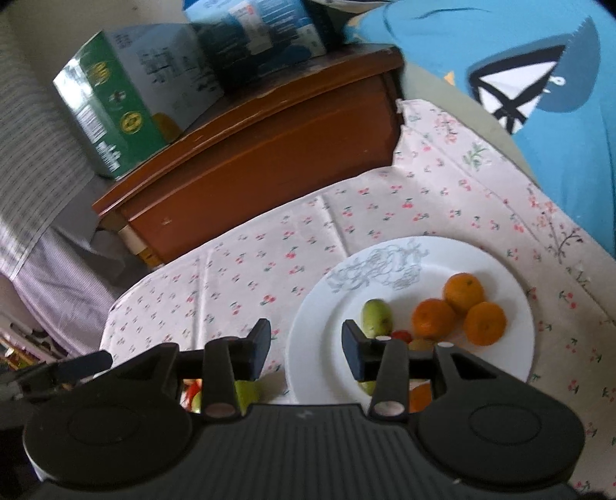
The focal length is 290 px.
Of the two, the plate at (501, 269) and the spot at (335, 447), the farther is the plate at (501, 269).
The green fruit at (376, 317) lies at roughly twenty-two centimetres from the camera.
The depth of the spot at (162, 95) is thirty-two centimetres.
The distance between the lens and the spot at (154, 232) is forty-three centimetres.
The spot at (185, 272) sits forty-two centimetres from the camera.
